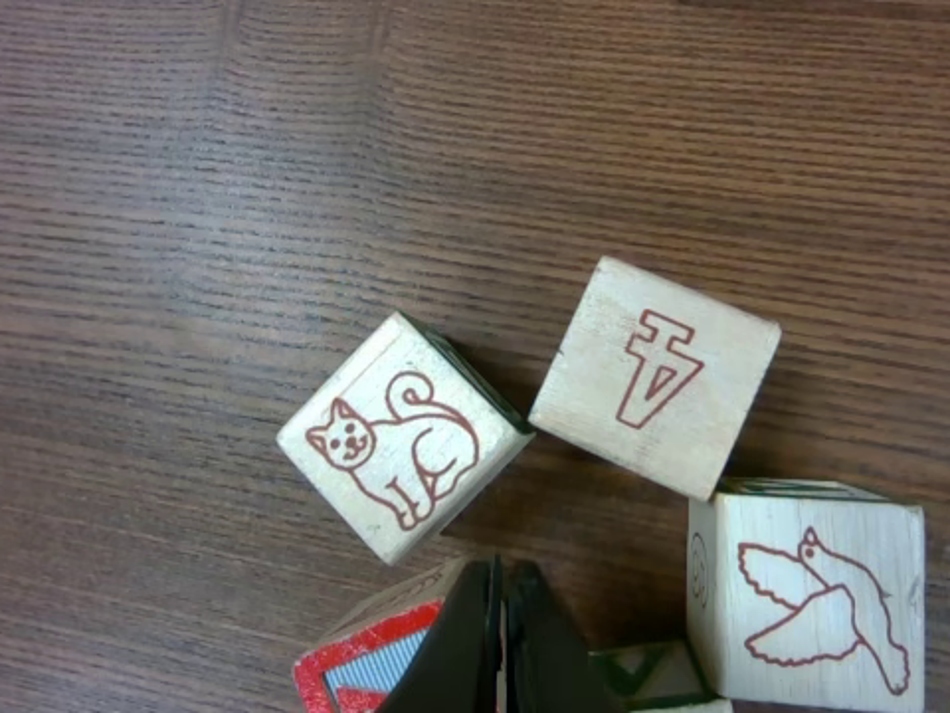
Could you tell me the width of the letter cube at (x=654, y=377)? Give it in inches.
~1.2 in
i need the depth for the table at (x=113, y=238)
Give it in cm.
~14.7 cm
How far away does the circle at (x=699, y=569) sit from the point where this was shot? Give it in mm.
~109 mm
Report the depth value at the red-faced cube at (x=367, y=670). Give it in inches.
~4.0 in
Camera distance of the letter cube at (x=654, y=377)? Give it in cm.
~9.9 cm
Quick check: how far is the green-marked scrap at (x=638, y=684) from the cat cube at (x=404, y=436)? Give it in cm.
~5.6 cm
